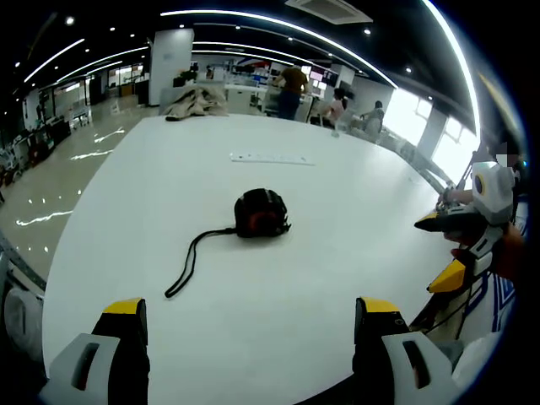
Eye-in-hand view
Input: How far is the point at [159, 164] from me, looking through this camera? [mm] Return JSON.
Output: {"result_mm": 448}
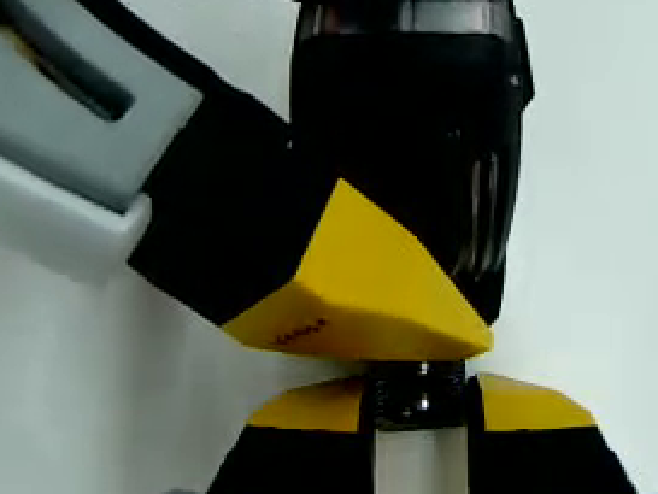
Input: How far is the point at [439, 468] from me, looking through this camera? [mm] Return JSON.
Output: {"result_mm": 127}
